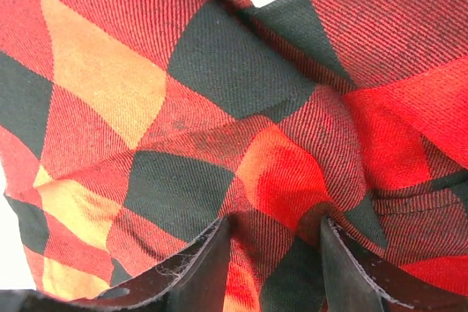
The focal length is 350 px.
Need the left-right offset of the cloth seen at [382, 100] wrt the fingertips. I'd say 3.4 cm to the right.
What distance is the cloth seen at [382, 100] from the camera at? It's 10.4 cm away.
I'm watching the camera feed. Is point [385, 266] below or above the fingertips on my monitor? Point [385, 266] appears below the fingertips in the 2D image.
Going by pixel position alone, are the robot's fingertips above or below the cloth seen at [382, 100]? In the picture, the robot's fingertips are below the cloth seen at [382, 100].
